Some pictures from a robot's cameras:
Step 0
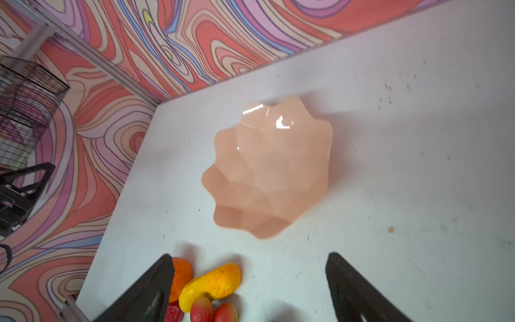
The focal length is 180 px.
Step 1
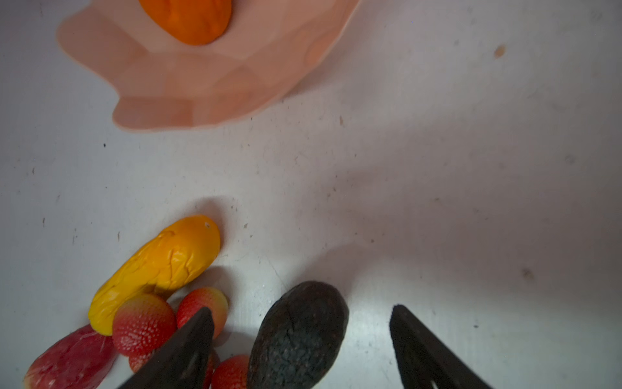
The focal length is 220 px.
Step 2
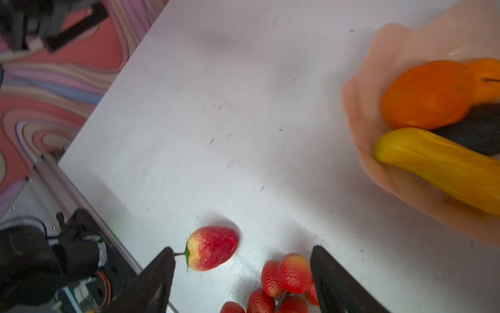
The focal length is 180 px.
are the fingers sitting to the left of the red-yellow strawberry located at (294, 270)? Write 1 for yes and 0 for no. 1
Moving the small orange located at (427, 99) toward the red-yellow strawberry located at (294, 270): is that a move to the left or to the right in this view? left
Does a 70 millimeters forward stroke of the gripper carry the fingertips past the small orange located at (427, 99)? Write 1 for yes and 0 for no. 0
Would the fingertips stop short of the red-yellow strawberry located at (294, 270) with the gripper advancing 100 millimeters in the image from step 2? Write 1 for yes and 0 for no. 0
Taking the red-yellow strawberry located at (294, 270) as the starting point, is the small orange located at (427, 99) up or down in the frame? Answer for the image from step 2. up
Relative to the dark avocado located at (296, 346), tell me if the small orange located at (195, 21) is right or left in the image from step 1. left
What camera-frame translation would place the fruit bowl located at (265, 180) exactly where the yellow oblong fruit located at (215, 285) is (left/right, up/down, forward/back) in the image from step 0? left 88 millimeters, then down 154 millimeters, then back 68 millimeters
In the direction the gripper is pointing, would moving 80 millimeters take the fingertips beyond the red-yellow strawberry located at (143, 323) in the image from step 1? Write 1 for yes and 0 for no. 1
